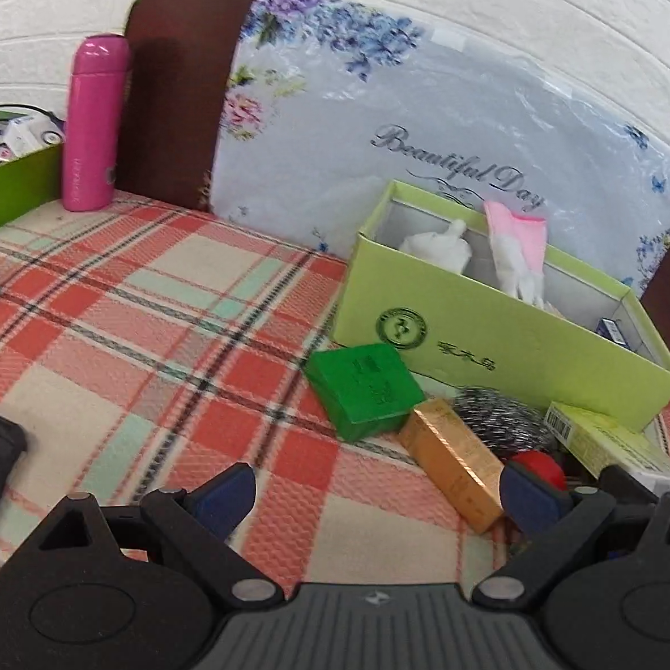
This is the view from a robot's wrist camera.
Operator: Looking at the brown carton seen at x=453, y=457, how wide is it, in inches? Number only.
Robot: 1.5
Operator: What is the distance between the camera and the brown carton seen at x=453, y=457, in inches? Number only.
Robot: 9.1
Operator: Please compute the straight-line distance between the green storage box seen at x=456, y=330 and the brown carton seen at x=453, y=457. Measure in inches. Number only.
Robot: 3.7
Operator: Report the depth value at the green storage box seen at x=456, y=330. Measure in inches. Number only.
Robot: 11.2
